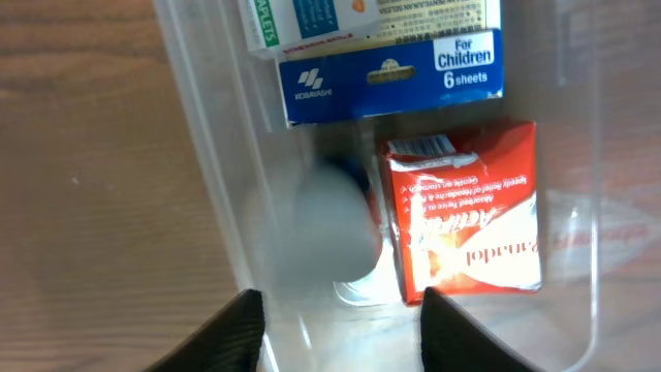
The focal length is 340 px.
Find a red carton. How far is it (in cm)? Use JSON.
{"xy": [460, 174], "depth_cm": 14.6}
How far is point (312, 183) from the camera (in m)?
0.195
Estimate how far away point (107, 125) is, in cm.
19.5
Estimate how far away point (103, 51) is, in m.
0.184
